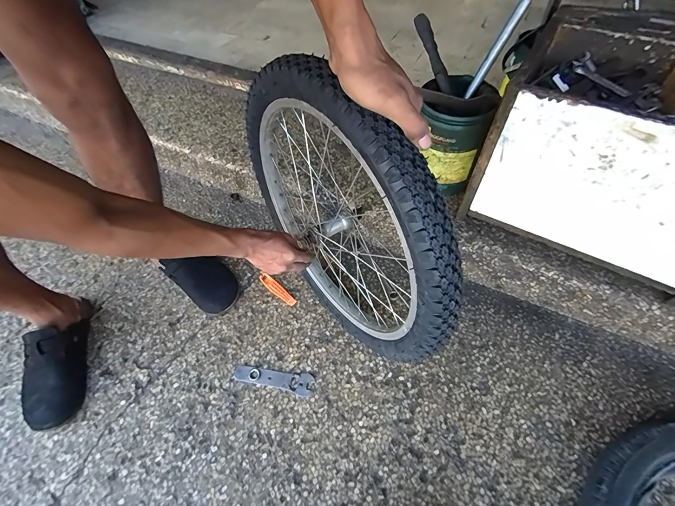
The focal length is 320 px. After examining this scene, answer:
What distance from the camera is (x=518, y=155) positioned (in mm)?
538

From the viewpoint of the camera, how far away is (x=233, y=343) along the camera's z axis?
694mm

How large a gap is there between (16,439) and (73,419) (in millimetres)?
100

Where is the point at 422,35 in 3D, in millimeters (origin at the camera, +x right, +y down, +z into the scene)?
(172, -441, 652)

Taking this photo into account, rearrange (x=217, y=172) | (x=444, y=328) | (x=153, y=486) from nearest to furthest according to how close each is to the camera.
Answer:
1. (x=444, y=328)
2. (x=153, y=486)
3. (x=217, y=172)

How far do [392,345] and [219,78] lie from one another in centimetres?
104.5

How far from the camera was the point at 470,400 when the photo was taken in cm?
61.0

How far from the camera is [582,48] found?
0.571 m

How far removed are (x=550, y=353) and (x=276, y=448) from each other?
1.857 ft

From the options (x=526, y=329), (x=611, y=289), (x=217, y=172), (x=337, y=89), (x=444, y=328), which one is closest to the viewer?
(x=337, y=89)

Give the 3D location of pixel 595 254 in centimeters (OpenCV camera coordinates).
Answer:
(46.7, 0.2, 58.1)

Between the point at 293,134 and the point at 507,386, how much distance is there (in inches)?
31.86

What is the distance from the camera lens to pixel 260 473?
0.558m

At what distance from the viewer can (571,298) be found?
65.2 cm

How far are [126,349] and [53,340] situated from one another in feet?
0.408

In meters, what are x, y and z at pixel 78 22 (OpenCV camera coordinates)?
(-0.297, -0.264, 0.368)

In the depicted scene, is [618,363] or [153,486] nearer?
[153,486]

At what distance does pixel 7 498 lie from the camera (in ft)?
1.798

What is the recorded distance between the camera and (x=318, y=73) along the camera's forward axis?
1.132 ft

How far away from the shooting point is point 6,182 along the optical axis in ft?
0.835

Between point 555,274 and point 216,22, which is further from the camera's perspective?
point 216,22

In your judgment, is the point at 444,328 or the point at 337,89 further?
the point at 444,328

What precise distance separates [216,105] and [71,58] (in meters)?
0.720
